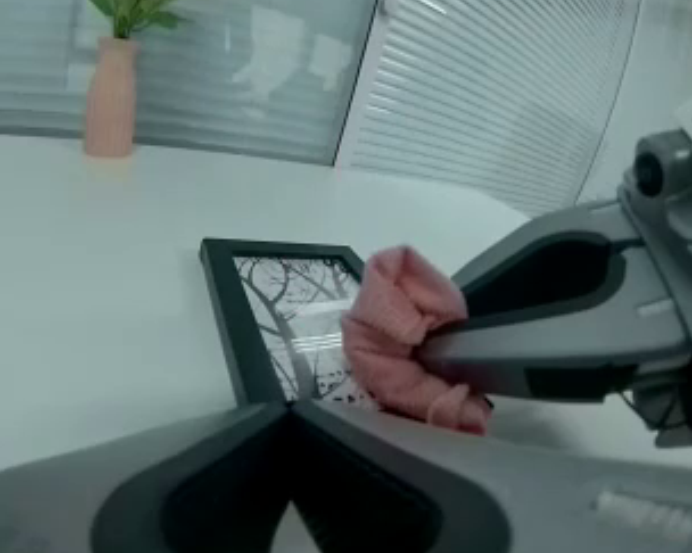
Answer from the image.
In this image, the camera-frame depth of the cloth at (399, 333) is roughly 14.1cm.
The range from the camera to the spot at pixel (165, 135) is 39.9cm.
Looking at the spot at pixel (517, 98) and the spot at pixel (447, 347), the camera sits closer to the spot at pixel (447, 347).
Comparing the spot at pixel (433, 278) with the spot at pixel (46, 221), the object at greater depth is the spot at pixel (46, 221).
